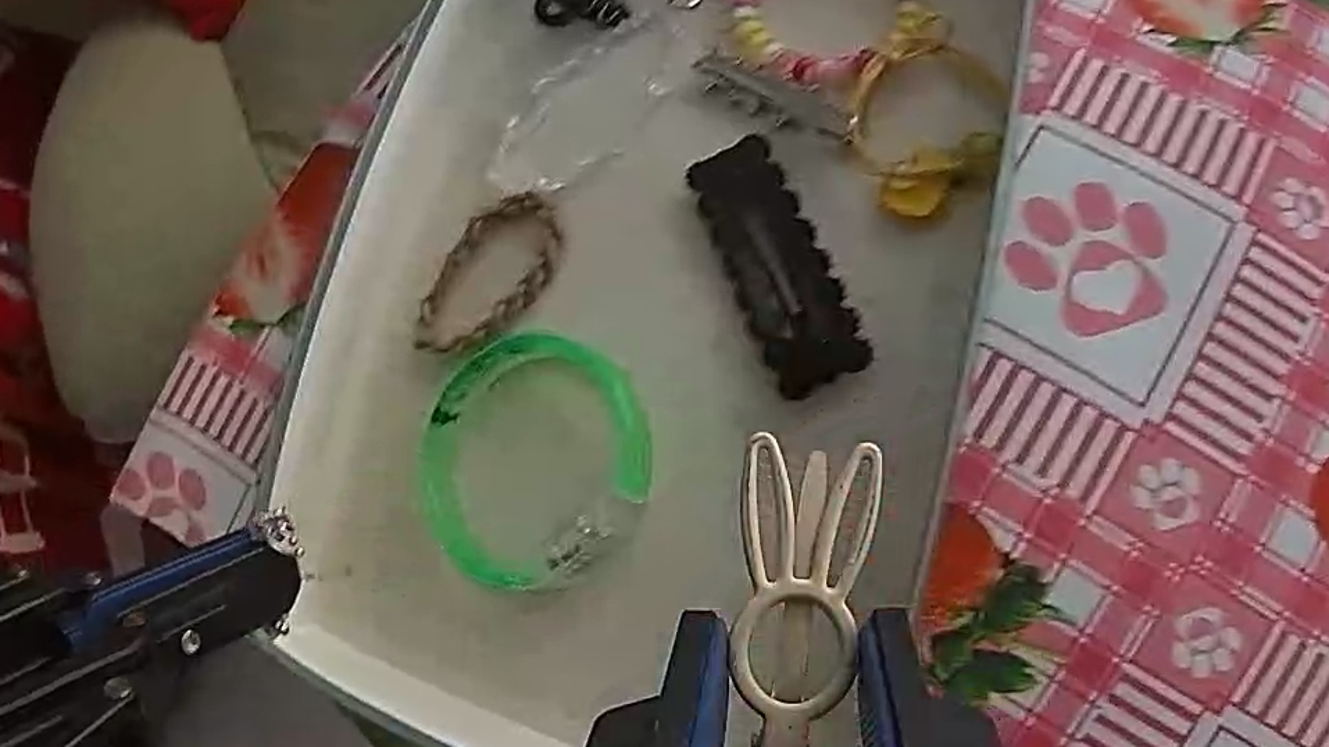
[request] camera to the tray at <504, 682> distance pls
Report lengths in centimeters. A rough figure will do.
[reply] about 25 centimeters
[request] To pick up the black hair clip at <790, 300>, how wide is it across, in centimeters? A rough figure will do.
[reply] about 3 centimeters
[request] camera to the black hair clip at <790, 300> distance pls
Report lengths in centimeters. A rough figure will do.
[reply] about 24 centimeters
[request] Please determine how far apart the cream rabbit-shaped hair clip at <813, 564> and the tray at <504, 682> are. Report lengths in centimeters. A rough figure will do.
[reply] about 17 centimeters
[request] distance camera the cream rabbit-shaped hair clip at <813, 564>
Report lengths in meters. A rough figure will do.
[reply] about 0.12 meters
